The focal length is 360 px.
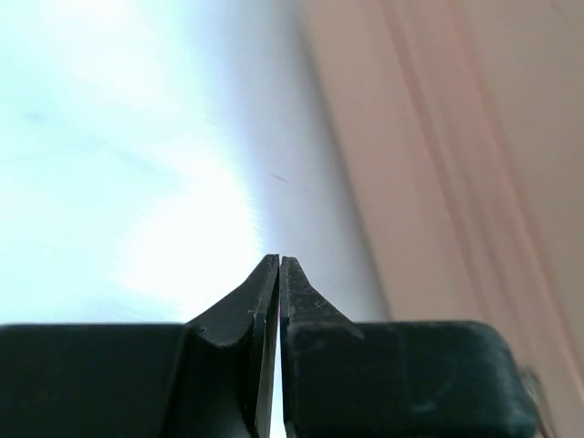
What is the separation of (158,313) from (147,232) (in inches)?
1.91

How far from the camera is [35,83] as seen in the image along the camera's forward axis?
209mm

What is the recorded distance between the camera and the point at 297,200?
0.873 ft

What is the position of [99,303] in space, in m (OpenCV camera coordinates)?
(-0.105, 0.043, 0.198)

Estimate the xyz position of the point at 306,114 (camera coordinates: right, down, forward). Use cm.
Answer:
(1.2, -8.7, 28.6)

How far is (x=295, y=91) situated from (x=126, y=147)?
136 millimetres

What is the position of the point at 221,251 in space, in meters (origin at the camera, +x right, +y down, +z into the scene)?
(-0.045, 0.018, 0.233)

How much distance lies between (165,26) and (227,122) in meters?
0.078

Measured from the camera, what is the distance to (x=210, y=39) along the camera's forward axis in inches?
10.39

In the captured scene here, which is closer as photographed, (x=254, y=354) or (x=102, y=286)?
(x=254, y=354)

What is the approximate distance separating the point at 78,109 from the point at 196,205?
3.49 inches

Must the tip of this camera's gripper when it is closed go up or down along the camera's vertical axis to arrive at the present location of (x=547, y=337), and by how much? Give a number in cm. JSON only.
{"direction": "down", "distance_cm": 3.0}

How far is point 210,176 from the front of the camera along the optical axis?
9.51 inches

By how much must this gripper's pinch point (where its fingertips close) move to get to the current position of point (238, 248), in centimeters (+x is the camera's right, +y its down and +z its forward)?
(-2.9, 0.0, 8.9)

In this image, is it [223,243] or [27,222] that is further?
[223,243]

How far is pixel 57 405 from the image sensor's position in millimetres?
31

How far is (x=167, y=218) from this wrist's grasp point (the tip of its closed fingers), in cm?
10.5

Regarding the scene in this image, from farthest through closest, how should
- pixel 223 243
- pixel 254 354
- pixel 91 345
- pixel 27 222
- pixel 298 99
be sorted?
pixel 298 99, pixel 223 243, pixel 27 222, pixel 254 354, pixel 91 345

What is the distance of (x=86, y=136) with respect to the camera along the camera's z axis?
21.4cm

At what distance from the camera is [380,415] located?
0.029 m

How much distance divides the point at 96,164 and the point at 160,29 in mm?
108

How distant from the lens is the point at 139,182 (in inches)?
8.71

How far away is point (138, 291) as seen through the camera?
0.208 metres

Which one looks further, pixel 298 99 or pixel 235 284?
pixel 298 99

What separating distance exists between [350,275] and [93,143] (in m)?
0.192

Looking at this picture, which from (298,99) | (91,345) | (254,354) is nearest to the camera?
(91,345)

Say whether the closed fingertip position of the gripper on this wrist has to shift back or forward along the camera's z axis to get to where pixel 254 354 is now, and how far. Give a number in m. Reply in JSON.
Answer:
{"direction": "back", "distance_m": 0.073}
